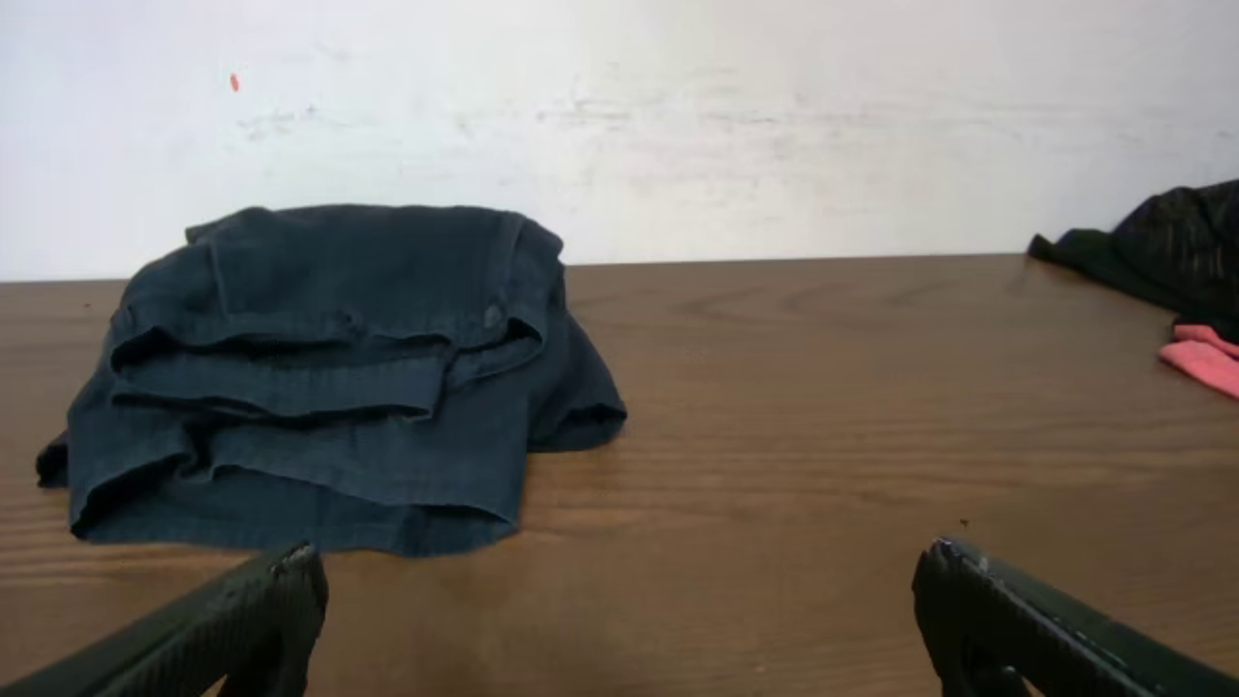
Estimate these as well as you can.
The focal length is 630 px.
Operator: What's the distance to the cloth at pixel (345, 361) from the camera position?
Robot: 0.363 m
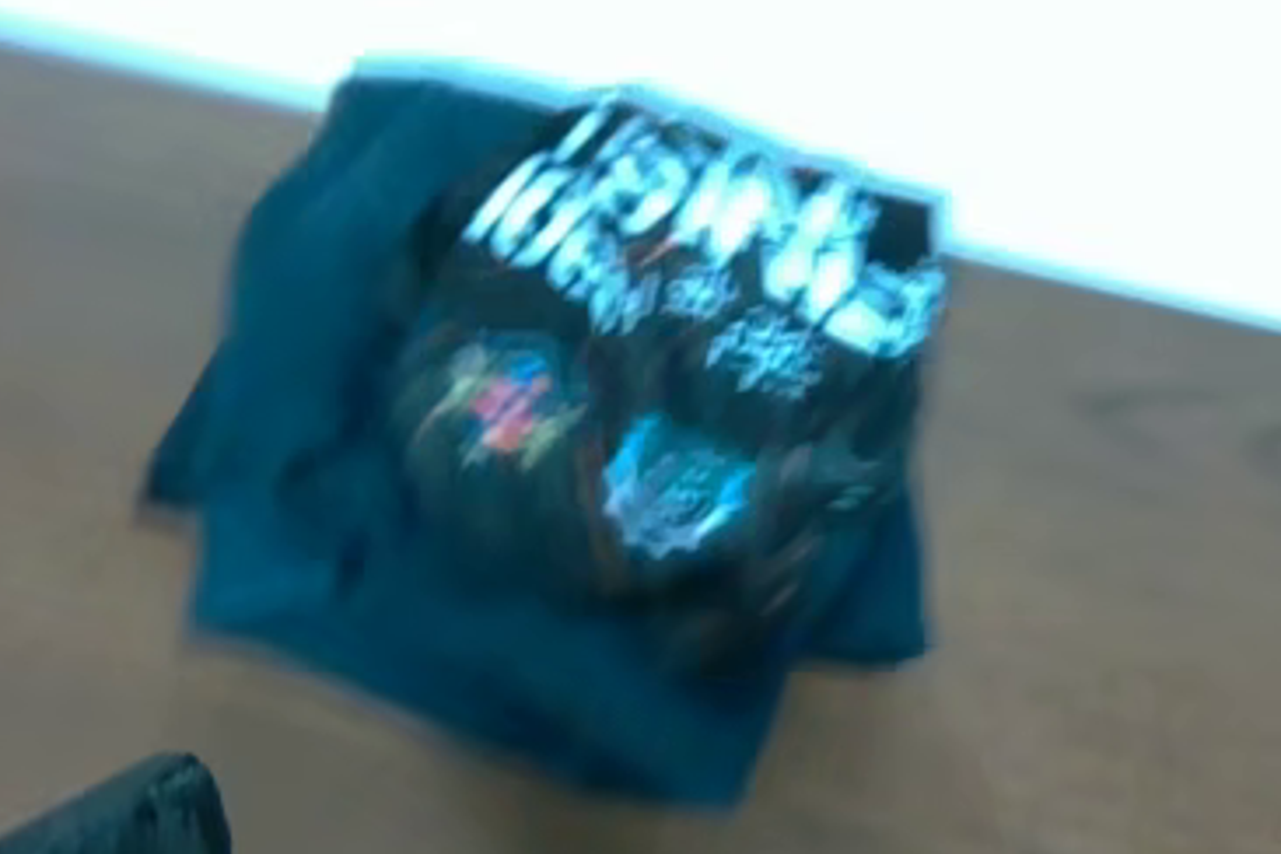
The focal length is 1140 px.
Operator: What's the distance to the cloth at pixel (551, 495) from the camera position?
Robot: 0.390 m
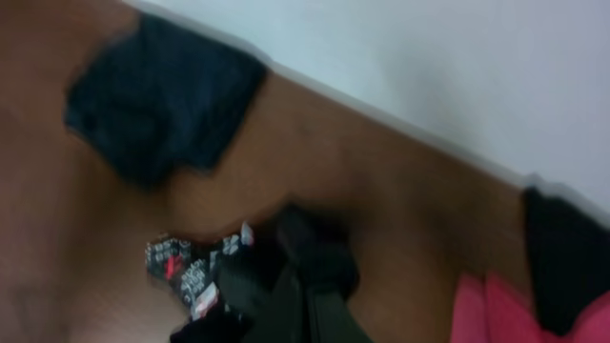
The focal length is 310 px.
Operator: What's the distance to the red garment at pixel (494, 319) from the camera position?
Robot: 0.456 m
